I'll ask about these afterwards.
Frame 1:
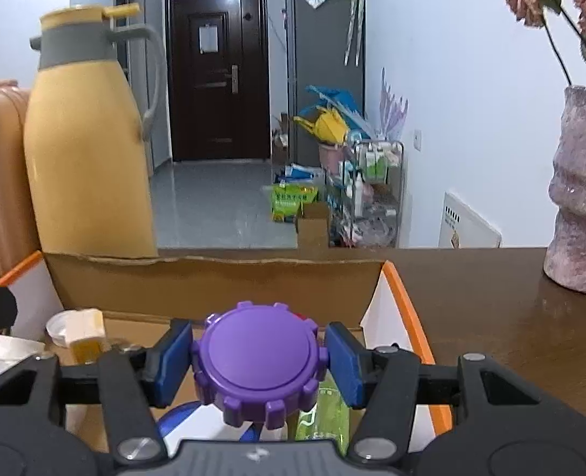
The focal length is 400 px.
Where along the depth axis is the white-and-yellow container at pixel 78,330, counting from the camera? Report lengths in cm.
Maybe 26.9 centimetres.
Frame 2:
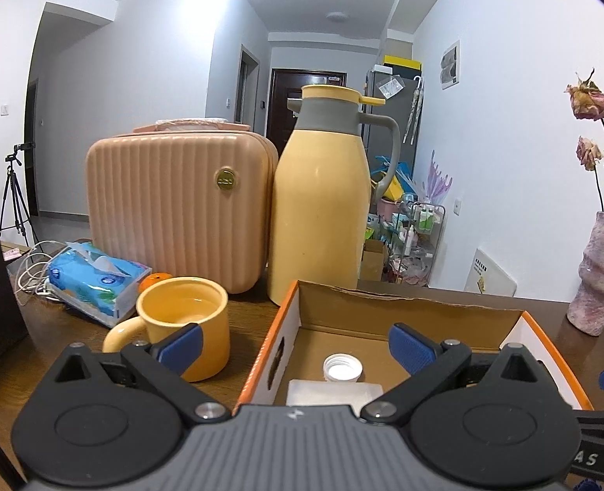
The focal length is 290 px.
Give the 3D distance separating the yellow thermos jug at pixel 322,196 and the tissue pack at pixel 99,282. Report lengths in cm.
roughly 30.2 centimetres
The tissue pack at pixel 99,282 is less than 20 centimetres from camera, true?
no
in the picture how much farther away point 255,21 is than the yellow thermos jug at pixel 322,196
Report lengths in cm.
Point 255,21 is 259.7 centimetres farther back.
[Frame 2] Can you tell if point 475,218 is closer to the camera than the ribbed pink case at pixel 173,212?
no
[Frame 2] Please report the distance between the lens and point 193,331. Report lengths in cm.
About 12.1 centimetres.
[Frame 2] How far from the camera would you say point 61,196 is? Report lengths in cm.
About 268.6 centimetres from the camera.
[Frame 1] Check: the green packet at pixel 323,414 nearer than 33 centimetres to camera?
yes
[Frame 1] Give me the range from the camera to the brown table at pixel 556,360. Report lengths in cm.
Maybe 29.5 centimetres.
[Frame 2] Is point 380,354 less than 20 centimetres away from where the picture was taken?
no
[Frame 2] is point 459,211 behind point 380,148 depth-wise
no
